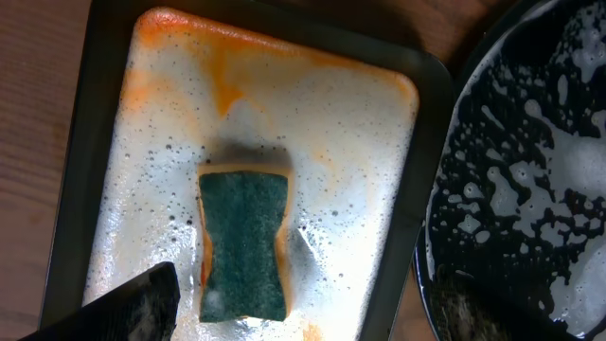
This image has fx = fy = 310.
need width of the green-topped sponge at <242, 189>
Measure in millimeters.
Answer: roughly 47mm
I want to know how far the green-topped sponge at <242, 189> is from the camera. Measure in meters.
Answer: roughly 0.166m
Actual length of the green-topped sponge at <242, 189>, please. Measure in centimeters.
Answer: roughly 8.4cm
